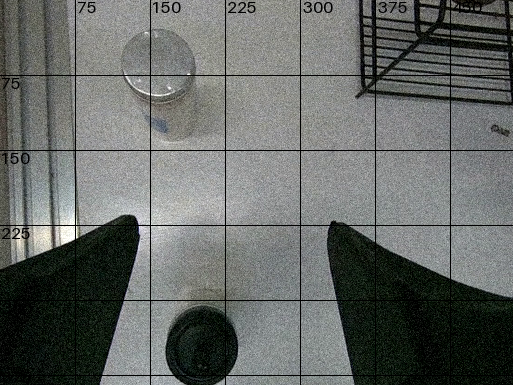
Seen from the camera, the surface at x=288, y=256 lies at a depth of 17 in.
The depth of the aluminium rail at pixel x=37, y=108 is 17 in.
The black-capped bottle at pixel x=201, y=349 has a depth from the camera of 12 in.
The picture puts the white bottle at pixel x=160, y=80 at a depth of 11 in.
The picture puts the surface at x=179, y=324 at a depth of 12 in.
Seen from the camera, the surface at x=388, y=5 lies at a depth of 19 in.
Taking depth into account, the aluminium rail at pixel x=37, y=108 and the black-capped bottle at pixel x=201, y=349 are 13 in apart.
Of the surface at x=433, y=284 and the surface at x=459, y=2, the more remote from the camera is the surface at x=459, y=2.
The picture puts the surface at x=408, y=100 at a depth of 19 in.
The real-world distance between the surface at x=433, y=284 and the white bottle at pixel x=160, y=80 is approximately 10 in.
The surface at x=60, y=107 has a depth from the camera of 17 in.
